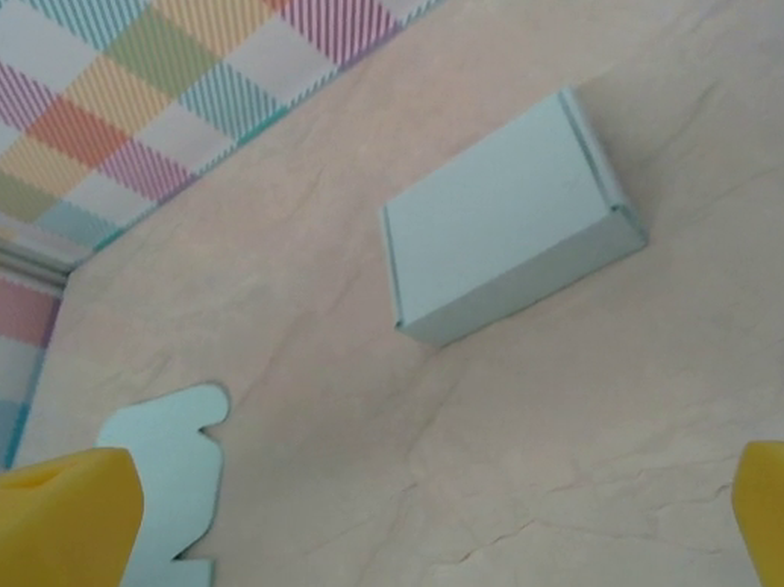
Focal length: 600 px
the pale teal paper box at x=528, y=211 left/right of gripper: right
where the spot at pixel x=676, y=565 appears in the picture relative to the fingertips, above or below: below
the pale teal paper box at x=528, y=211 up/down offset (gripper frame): down: 6 cm
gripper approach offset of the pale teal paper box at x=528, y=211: 25 cm
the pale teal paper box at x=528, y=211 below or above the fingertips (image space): above
